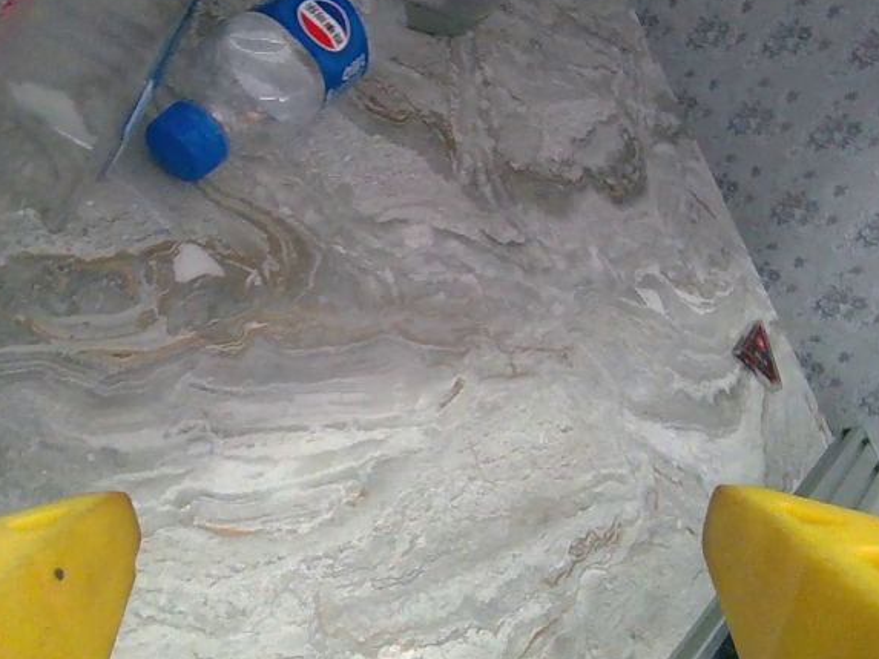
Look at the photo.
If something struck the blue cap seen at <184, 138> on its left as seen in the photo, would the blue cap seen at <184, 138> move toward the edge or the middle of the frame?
The middle.
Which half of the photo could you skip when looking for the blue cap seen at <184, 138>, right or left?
Right.
